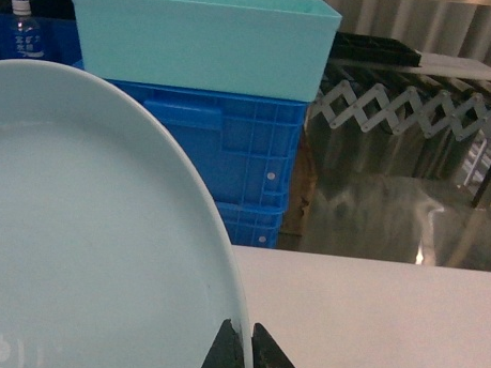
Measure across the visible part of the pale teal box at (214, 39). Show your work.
Real size ≈ 30.9 cm
Edge pixels: (77, 24), (328, 52)
Apparent size = √((328 - 77)² + (52 - 24)²) = 253 px
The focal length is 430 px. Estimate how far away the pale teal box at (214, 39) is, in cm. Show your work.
Distance from the camera = focal length · real size / apparent size = 430 · 30.9 / 253 = 52.5 cm
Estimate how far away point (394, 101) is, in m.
1.429
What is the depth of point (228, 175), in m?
0.617
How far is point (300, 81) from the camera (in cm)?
52.8
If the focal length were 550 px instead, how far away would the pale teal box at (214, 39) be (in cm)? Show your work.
Distance from the camera = focal length · real size / apparent size = 550 · 30.9 / 253 = 67.2 cm
